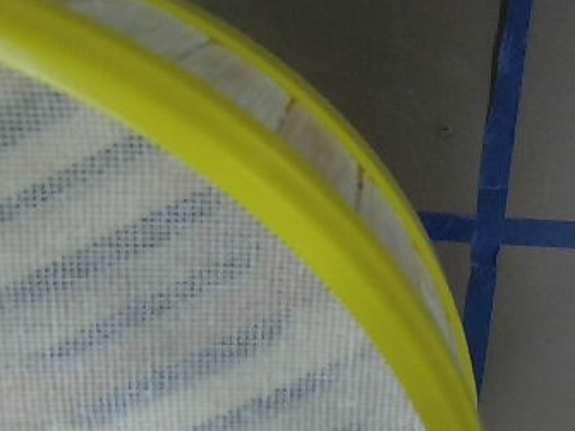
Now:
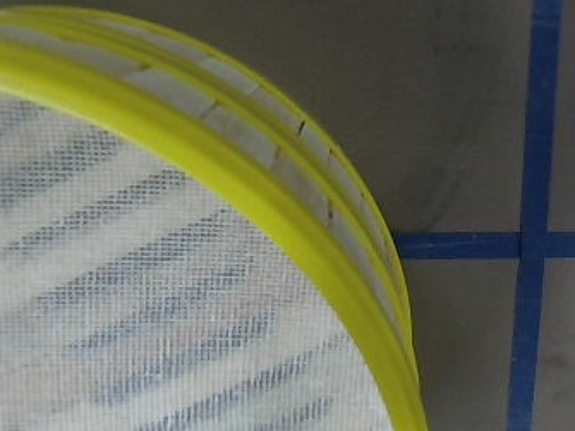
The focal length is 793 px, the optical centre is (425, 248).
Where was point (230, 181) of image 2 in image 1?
moved
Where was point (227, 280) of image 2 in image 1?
moved
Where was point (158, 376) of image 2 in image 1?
moved
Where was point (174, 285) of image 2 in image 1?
moved
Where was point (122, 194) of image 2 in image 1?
moved
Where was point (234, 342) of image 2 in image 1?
moved
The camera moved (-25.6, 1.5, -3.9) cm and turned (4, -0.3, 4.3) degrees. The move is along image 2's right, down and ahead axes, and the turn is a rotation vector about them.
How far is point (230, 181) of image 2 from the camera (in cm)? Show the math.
Same point in image 1: it moved, so can't triangulate
Estimated depth ≈ 14.7 cm
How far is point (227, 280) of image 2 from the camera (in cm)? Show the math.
Same point in image 1: it moved, so can't triangulate
Estimated depth ≈ 19.1 cm
